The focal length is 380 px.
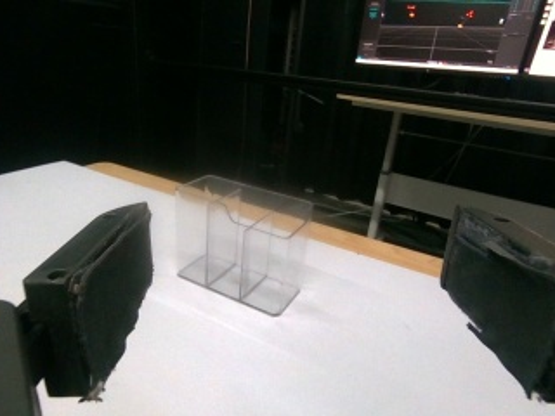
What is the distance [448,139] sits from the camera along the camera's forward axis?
170.1 cm

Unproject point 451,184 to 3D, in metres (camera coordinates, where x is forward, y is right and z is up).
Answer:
(1.781, 0.804, 0.109)

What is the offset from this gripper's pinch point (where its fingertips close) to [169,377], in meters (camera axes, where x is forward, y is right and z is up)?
(0.170, -0.086, -0.123)

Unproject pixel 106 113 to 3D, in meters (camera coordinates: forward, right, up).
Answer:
(1.275, -0.593, 0.328)

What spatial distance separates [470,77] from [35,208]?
1518mm

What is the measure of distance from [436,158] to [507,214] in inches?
15.10

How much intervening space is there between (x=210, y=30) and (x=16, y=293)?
4.367 feet

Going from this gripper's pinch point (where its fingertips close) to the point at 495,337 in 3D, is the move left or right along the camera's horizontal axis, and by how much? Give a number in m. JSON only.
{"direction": "right", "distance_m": 0.043}

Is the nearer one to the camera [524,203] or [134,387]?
[134,387]

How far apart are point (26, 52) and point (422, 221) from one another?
2.00m

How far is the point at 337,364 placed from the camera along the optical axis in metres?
0.32

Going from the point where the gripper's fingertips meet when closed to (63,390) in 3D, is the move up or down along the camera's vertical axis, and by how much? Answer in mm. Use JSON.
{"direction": "down", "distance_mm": 27}

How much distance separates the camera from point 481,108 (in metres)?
1.02

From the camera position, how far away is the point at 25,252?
1.362 ft

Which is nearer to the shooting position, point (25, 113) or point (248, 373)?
point (248, 373)

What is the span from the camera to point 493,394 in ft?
0.99

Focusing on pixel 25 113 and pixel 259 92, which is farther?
pixel 259 92

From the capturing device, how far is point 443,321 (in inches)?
15.06

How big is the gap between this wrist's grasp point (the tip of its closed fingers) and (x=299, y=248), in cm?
24.8

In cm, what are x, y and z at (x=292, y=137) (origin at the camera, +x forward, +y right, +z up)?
(169.2, 6.3, 31.4)

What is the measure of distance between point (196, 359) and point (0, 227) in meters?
0.34

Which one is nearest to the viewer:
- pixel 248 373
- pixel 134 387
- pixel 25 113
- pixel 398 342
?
pixel 134 387

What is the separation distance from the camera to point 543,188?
63.89 inches

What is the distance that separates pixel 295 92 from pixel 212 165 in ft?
1.53

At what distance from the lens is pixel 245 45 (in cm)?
147.0

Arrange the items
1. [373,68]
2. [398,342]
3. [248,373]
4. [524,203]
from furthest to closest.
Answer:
[373,68] > [524,203] > [398,342] > [248,373]

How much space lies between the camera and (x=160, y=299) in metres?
0.37
